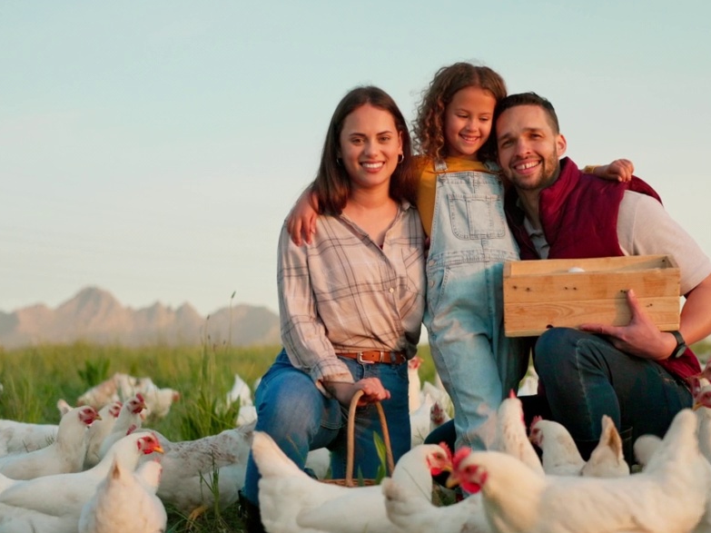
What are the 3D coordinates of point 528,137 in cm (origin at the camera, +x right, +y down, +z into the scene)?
(84, -63, 463)

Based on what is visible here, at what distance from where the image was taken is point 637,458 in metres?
4.26

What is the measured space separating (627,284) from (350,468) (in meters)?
1.49

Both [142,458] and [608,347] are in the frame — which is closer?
[608,347]

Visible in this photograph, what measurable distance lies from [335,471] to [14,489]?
158 cm

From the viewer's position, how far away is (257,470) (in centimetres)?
447

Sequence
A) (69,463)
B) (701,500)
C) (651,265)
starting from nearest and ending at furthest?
1. (701,500)
2. (651,265)
3. (69,463)

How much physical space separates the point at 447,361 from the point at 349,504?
1.20m

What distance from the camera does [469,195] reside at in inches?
186

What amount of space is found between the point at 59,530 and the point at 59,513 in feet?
0.29

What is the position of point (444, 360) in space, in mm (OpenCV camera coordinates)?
(427, 449, 4580)

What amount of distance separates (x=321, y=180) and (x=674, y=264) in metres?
1.79

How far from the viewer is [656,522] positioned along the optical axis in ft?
9.70

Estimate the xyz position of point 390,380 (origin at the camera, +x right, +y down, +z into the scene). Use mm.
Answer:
(179, 577, 4831)

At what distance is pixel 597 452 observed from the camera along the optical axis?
352 cm

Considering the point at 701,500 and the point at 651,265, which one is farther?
the point at 651,265

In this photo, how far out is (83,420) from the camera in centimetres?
592

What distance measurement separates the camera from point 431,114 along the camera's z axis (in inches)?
193

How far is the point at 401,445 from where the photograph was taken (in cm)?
506

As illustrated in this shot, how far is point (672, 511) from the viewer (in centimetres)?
299

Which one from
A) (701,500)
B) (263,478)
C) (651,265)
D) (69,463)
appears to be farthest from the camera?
(69,463)

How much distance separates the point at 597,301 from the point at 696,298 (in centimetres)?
65

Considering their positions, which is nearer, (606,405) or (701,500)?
(701,500)
